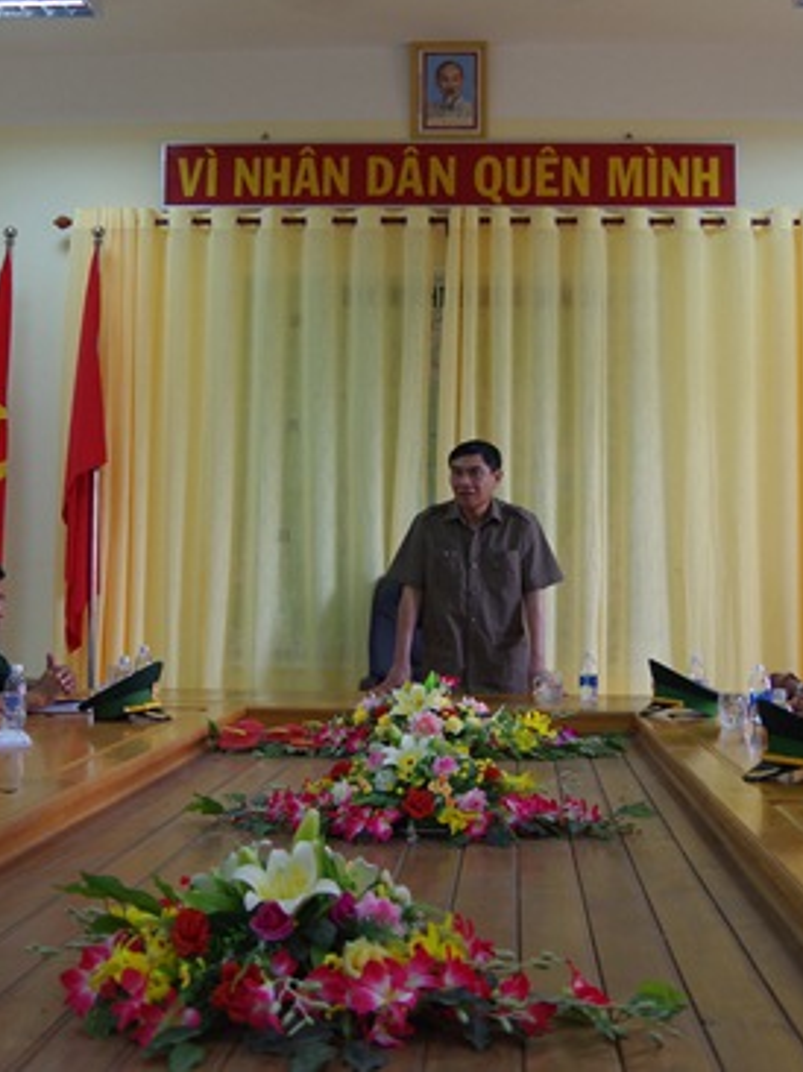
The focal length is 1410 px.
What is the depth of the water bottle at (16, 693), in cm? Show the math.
Endpoints: (15, 663), (15, 731)
Physical size ≈ 17.8 cm
Size in pixels = 731 − 663 = 68 px
Depth = focal length × physical size ÷ size in pixels = 1410 × 17.8 ÷ 68 = 369.1 cm
